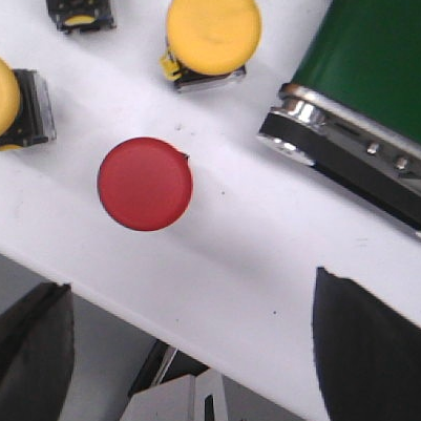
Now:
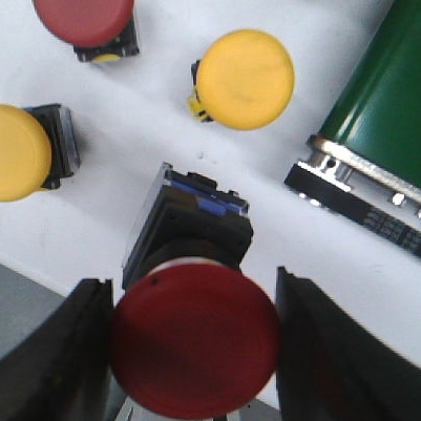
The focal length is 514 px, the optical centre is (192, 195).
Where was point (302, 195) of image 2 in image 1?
[277, 142]
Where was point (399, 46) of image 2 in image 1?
out of view
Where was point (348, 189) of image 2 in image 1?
[322, 133]
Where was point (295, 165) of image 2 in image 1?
[269, 114]
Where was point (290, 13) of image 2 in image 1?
out of view
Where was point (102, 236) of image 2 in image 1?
[78, 211]
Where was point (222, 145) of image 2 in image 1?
[199, 117]
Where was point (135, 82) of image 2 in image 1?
[113, 54]
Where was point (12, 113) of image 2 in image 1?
out of view
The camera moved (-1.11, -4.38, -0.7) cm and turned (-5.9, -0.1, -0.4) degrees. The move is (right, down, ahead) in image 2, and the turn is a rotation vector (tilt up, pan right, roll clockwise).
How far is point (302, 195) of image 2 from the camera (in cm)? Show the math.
Match in image 1: (277, 142)
Lens distortion: small
Without the rotation = (277, 142) rotated by (5.9, 0.1, 0.4) degrees = (280, 88)
Disparity in y = 88 - 195 = -107 px
Pixels from centre = 88 - 195 = -107 px
Depth = (focal length * move down - pixels from centre * move ahead) / disparity = (514 * (-4.38) - (-107) * (-0.7)) / (-107) = (-2251.32 - 74.9) / (-107) = -2326.22 / (-107) = 21.7 cm
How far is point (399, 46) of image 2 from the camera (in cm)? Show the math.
Match in image 1: out of view, so can't triangulate
Depth by eye ≈ 20.5 cm
